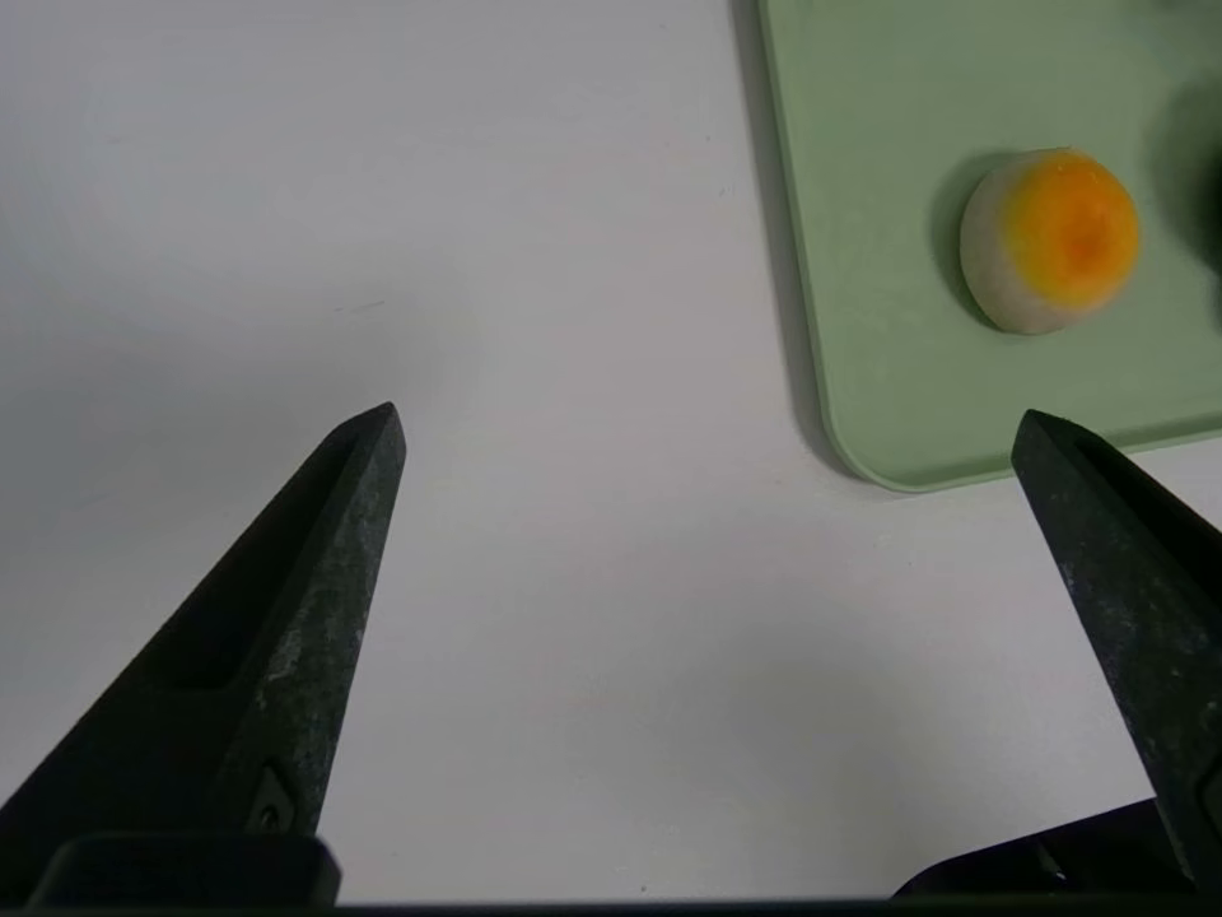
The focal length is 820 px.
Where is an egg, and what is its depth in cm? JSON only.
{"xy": [1048, 224], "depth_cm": 28.0}
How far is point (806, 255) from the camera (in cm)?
28.4
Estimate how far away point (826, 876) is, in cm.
29.8
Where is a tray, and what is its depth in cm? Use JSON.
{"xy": [940, 84], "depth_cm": 30.7}
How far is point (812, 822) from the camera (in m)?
0.30
